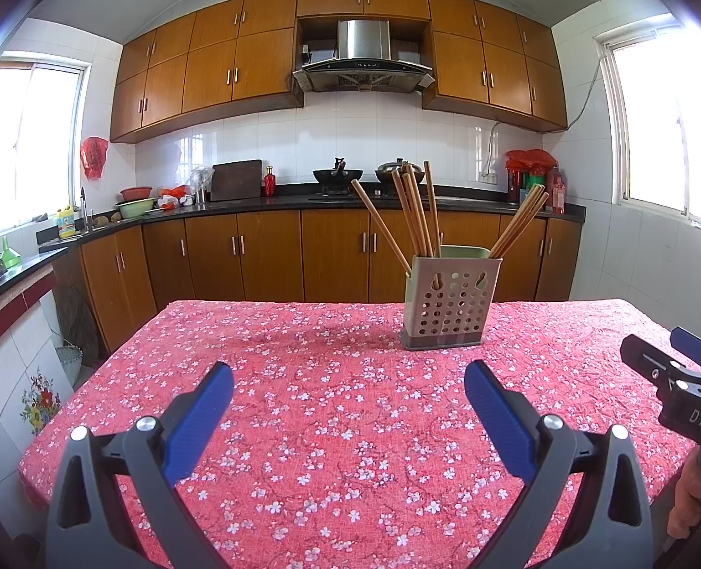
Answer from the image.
Looking at this photo, what's the depth of point (x=225, y=214)?
=> around 1.46 metres
Point (x=380, y=209) is how far from the camera?
=> around 1.46 metres
From the camera, how far is point (x=530, y=279)?
=> around 1.59 metres
Point (x=146, y=129) is it farther from camera than point (x=444, y=379)? Reply YES or NO.
=> YES
For this photo, is point (x=368, y=219) or point (x=521, y=415) closer to the camera?
=> point (x=521, y=415)
How much distance lies between point (x=146, y=129) and point (x=530, y=279), point to point?
=> around 2.99 metres
If you stretched a string from point (x=380, y=209) straight to point (x=521, y=415), how long would it be?
=> around 1.47 metres
